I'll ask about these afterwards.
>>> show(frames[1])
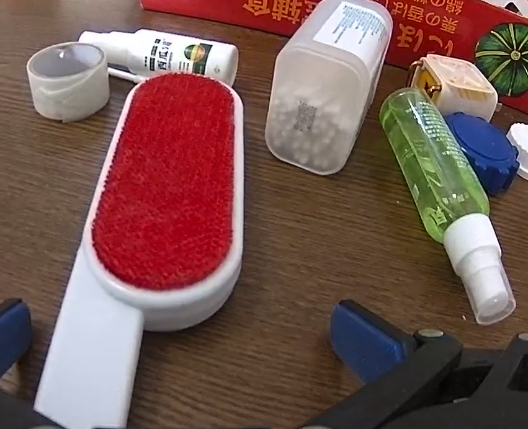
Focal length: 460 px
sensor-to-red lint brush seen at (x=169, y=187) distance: 15.8 centimeters
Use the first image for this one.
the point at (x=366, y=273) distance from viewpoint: 18.2 centimeters
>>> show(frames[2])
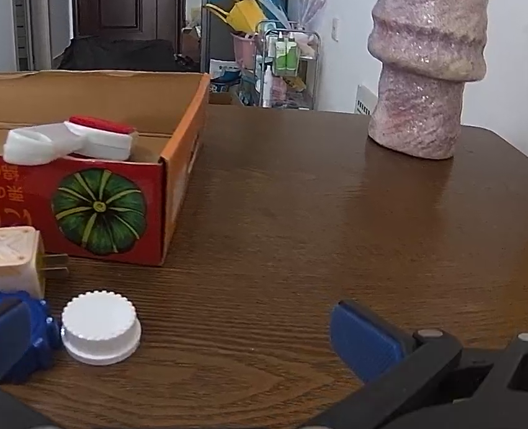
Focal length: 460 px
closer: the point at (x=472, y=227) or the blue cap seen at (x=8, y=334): the blue cap seen at (x=8, y=334)
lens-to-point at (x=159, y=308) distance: 24.6 centimeters
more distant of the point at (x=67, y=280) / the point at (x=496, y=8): the point at (x=496, y=8)
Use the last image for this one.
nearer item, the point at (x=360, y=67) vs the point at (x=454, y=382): the point at (x=454, y=382)
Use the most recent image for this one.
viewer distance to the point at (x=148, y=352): 21.6 centimeters
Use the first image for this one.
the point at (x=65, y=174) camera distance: 19.5 centimeters
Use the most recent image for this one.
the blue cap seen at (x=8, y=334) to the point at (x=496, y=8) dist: 84.5 centimeters
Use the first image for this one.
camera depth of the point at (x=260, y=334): 15.6 centimeters
